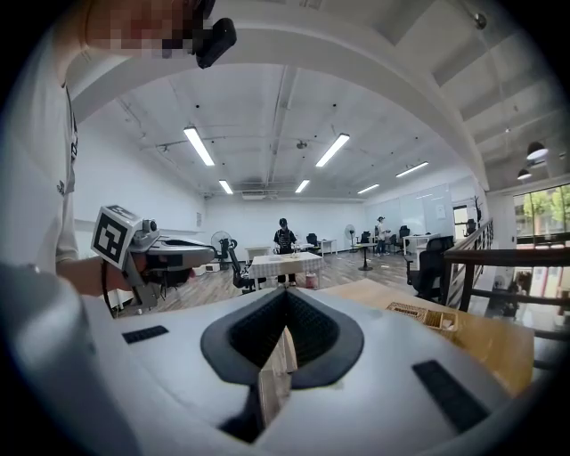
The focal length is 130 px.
Estimate how far pixel [334, 238] lies from pixel [187, 134] in the physical scene. A rough figure will do. Close to 7.0 metres.
How long would a straight line from pixel [297, 211] to pixel [341, 260] be? A rough figure will do. Close to 3.1 metres.
What's the depth to pixel [334, 238]? A rough figure will do. Approximately 6.8 metres.
Please give distance of pixel [365, 110] from pixel [211, 278]. A rough figure will do. Just about 6.3 metres.
farther from camera: pixel [211, 278] or pixel [187, 134]? Pixel [211, 278] sits farther back.
